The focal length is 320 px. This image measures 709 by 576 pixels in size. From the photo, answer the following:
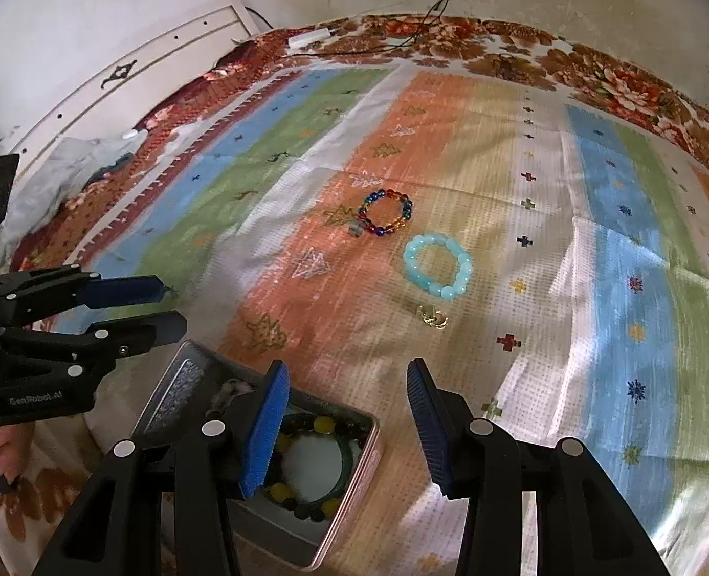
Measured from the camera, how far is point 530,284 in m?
0.25

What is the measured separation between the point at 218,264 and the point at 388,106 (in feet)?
1.26

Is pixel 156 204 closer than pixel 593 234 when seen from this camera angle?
No

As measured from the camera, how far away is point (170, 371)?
0.582ft

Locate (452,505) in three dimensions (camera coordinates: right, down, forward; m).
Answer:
(0.063, 0.139, 0.159)

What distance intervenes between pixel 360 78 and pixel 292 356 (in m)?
0.60

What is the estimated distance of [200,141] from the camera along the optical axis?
513 millimetres

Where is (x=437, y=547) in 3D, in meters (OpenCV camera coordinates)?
(0.053, 0.164, 0.144)

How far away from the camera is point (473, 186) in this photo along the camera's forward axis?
0.33 meters

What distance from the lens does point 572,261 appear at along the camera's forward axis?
0.824ft

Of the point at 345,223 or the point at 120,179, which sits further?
the point at 120,179

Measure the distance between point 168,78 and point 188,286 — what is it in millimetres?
926

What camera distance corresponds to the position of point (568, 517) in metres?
0.04

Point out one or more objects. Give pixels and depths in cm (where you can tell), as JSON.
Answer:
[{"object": "black-and-yellow bead bracelet", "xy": [303, 507]}, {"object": "light blue bead bracelet", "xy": [437, 265]}, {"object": "small gold ring", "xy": [431, 316]}, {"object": "multicoloured bead bracelet", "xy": [389, 212]}, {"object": "white headboard", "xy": [150, 86], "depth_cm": 68.9}, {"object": "metal tin", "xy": [354, 501]}]

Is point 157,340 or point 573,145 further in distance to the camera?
point 573,145

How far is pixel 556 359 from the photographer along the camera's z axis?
204 mm

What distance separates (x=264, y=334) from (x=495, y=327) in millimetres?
193

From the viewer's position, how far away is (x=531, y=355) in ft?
0.69
